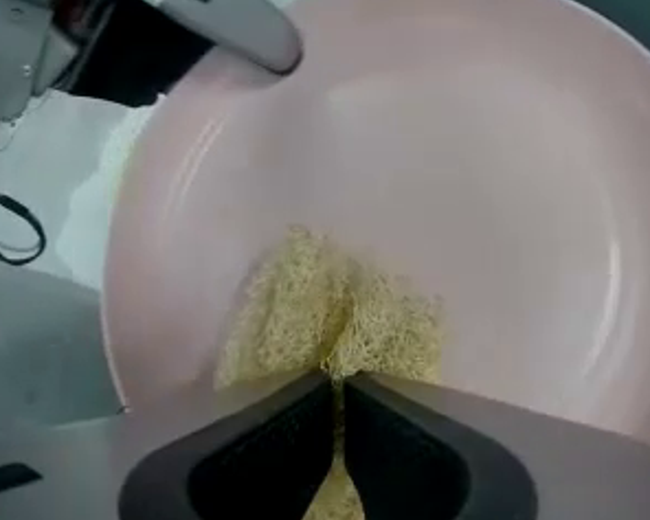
Prompt: From the viewpoint of this shot, is the point at (167, 7) under 7.3 centimetres away? Return a boolean.
Response: False

Prompt: How far back is the point at (163, 161) relative to the point at (273, 354), as seen by the camera, in centimetres? Just the number.
Response: 2.3

Prompt: How far is the point at (492, 86) from where the picture was taken, in centimetres? Just the number.
Response: 13.3

Prompt: How far off is the point at (433, 20) from whoever took this picture, in centimetres? Just the number.
Response: 13.6

Prompt: Determine the distance from the point at (319, 18) to the point at (460, 119). Use centimetres. Just the number.
Response: 8.8

Prompt: At what distance from the camera does the point at (319, 18) appear, in centimetres? Just the number.
Response: 14.1

